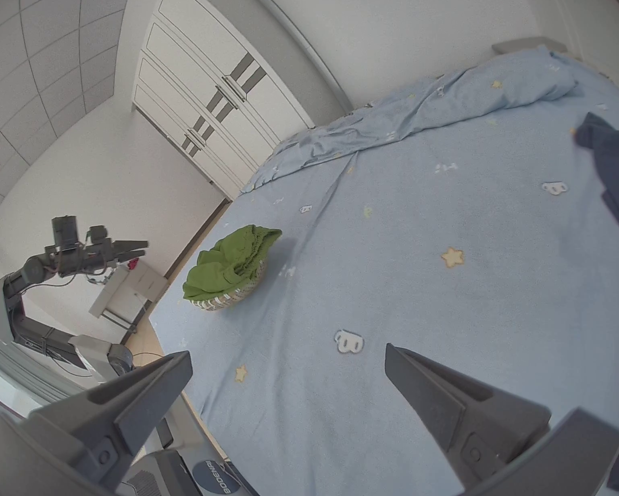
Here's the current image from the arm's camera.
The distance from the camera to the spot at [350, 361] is 27.5 cm.
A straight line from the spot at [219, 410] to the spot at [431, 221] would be 52.9 cm long.
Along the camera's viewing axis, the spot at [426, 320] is 25.4 cm out.
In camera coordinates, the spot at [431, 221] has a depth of 35.1 cm.
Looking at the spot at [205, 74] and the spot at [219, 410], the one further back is the spot at [205, 74].
